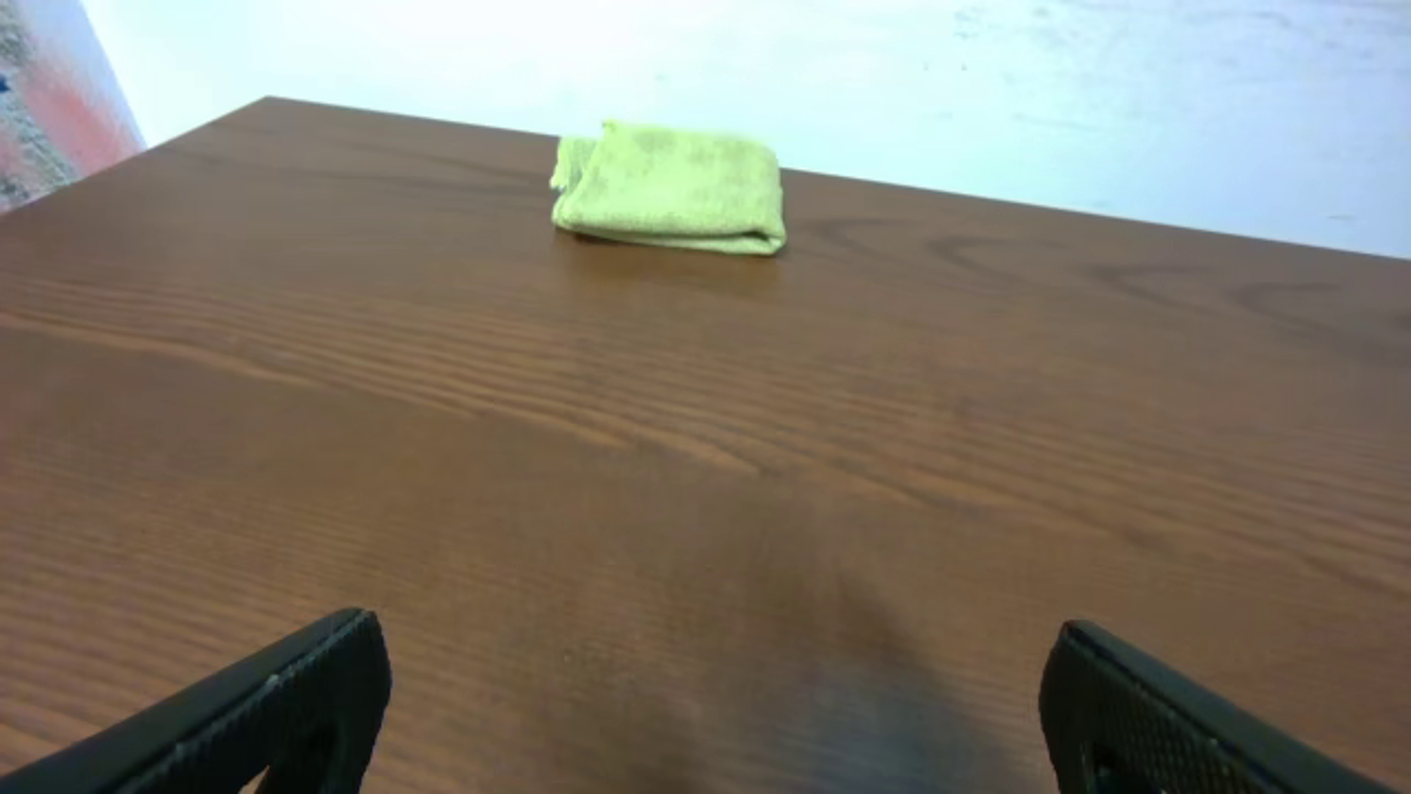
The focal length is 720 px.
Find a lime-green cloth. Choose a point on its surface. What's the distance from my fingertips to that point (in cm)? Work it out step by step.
Where the fingertips would meet: at (703, 652), depth ~ 9.5 cm
Lime-green cloth: at (664, 186), depth ~ 47.3 cm
Forward = object depth - fingertip depth = 47.3 - 9.5 = 37.8 cm
Right of the fingertips ~ -2.9 cm
Down from the fingertips ~ -17.4 cm
Total distance = sqrt(forward**2 + right**2 + down**2) = sqrt(37.8**2 + (-2.9)**2 + (-17.4)**2) = 41.7 cm
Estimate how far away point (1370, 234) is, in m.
0.568
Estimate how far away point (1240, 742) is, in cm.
6.3
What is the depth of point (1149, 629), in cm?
27.3
